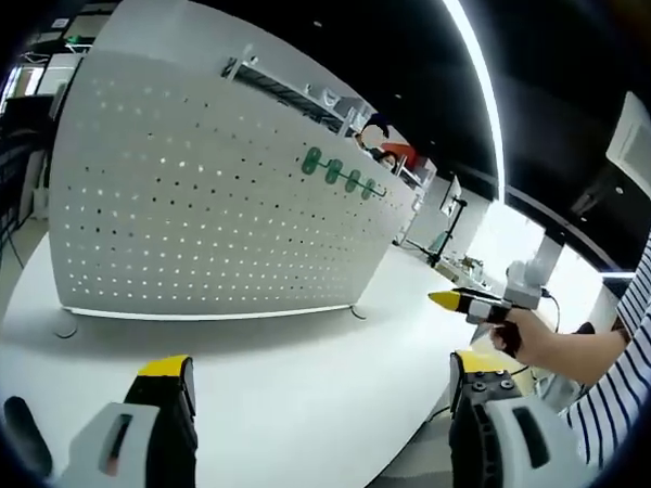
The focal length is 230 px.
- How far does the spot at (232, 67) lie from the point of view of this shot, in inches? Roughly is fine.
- around 58 inches
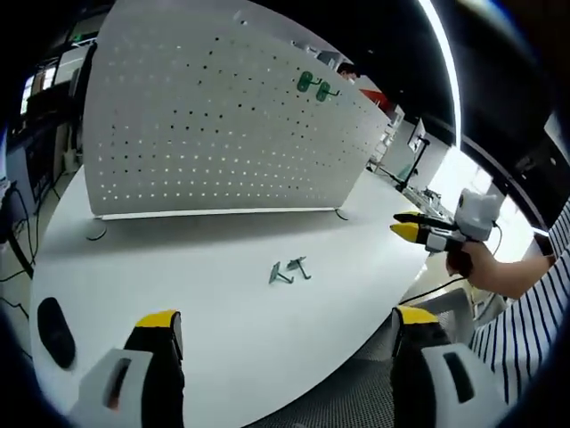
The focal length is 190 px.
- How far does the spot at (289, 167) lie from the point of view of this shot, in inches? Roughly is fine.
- around 16 inches
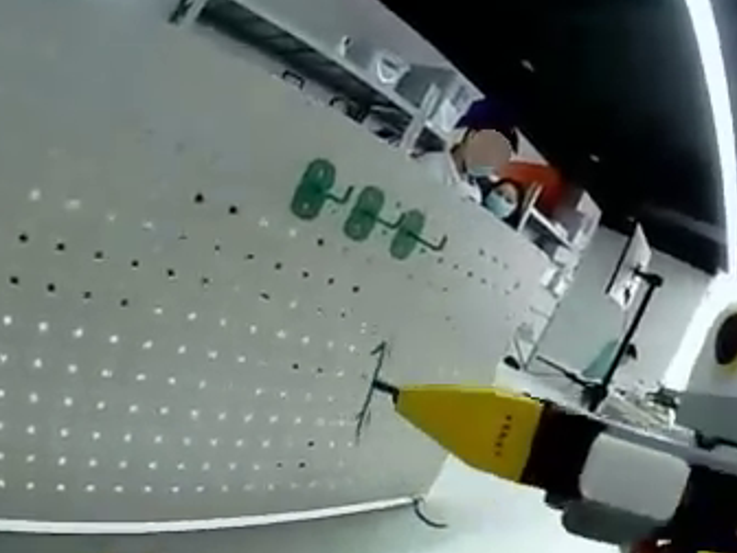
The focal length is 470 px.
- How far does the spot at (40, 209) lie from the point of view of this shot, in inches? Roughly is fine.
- around 9 inches
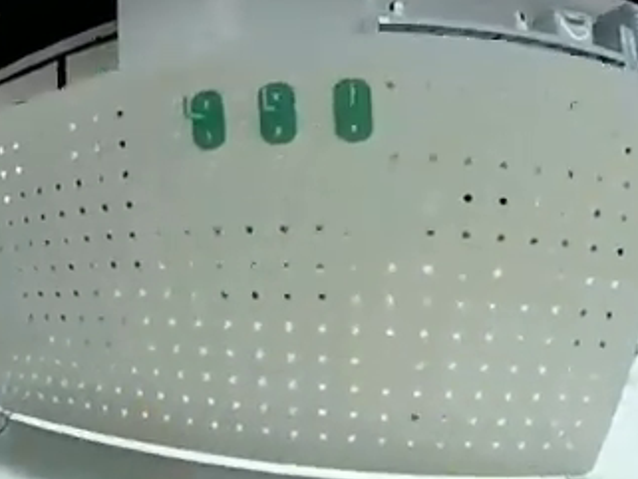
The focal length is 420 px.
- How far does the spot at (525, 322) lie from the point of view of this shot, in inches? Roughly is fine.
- around 11 inches
